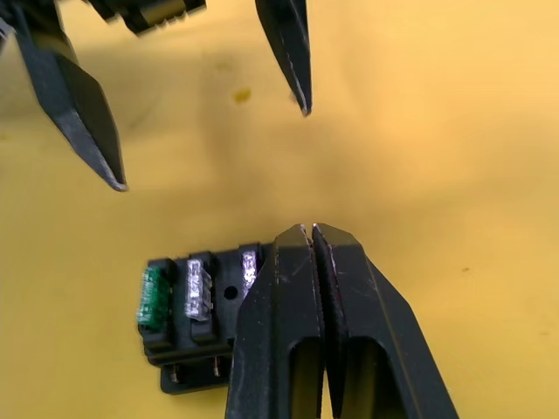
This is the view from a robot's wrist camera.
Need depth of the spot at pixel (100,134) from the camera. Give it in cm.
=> 12.2 cm or so.
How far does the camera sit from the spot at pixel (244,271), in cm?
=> Its depth is about 12.9 cm.
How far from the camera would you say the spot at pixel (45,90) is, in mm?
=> Maybe 117 mm.
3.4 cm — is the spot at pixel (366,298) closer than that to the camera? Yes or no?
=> No
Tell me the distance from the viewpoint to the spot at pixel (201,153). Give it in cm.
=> It's about 18.2 cm away.
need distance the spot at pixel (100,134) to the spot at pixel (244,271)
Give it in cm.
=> Close to 7.2 cm.
